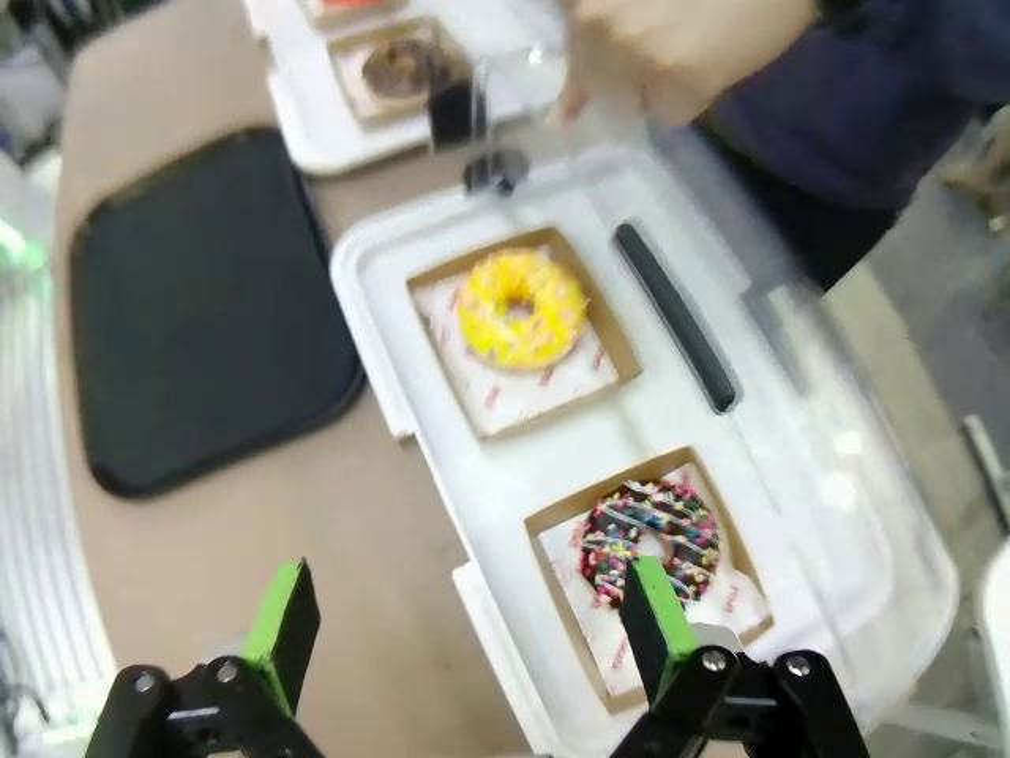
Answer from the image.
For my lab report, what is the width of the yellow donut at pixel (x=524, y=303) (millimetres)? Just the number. 91
